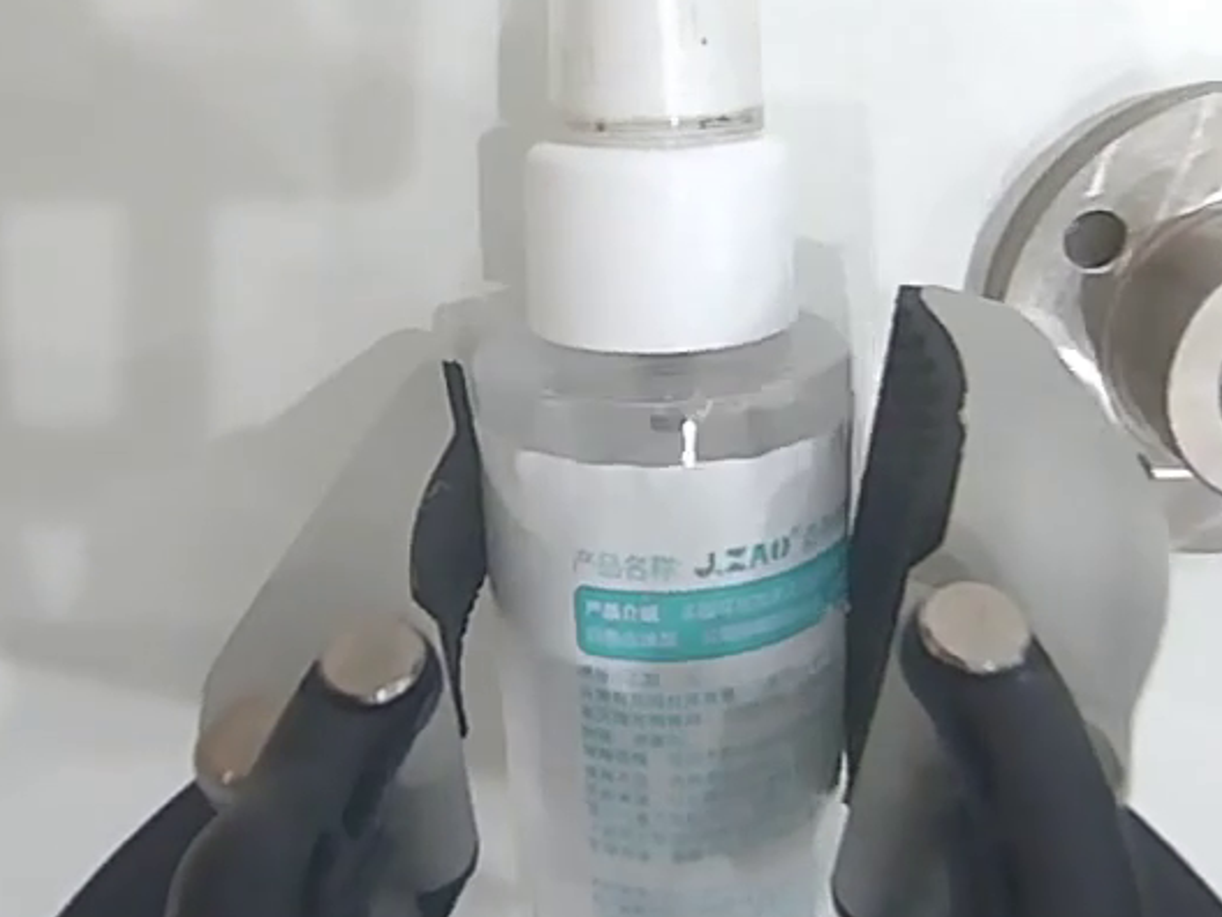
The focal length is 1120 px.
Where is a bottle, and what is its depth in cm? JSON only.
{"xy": [658, 404], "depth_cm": 9.8}
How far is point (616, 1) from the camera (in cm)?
9.7
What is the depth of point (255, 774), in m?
0.08
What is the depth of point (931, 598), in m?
0.08
